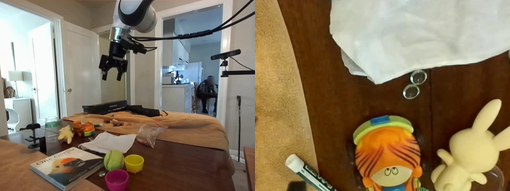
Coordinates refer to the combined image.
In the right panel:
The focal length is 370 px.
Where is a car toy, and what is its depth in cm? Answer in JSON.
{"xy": [388, 157], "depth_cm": 42.1}
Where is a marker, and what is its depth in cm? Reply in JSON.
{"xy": [316, 181], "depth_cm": 48.8}
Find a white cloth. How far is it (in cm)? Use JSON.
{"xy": [422, 21], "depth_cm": 37.9}
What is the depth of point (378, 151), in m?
0.422
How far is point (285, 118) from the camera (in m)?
0.440
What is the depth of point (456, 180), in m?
0.458
